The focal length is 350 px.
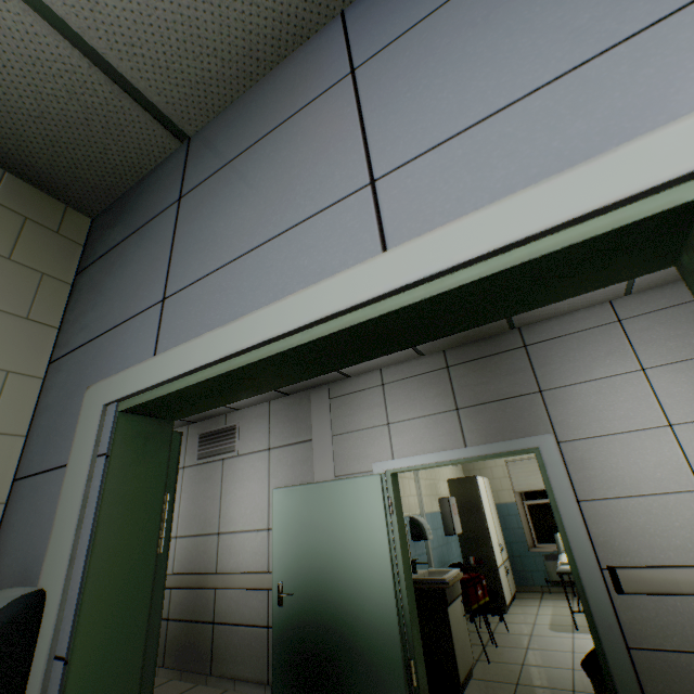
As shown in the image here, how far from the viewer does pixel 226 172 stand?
50.1 inches

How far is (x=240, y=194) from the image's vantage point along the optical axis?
45.9 inches

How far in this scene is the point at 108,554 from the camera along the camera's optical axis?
0.99 metres

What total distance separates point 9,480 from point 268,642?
388cm

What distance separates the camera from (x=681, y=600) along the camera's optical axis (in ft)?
8.11

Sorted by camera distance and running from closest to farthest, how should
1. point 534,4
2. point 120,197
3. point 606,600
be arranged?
point 534,4
point 120,197
point 606,600

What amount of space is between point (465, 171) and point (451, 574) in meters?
4.40

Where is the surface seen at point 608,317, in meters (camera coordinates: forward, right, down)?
(3.28, 2.47, -0.28)

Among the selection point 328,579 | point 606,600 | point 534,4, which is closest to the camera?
point 534,4

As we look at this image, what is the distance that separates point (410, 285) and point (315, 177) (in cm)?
51

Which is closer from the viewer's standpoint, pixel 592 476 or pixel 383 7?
pixel 383 7

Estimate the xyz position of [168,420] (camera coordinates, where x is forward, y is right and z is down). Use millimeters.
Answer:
(1264, -650, 267)

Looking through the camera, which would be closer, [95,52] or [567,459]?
[95,52]

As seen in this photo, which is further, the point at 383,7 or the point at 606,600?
the point at 606,600

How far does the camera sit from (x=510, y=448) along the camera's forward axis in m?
3.31

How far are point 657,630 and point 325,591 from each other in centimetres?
274

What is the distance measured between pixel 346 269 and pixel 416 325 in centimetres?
20

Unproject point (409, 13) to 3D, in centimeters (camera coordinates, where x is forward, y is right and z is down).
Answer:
(101, 18, -97)

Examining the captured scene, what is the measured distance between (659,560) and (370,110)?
359 cm

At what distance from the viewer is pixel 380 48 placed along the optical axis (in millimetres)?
1025

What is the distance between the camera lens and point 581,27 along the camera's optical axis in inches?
27.0

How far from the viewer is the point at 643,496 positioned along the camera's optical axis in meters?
2.75

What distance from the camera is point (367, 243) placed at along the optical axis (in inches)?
31.2
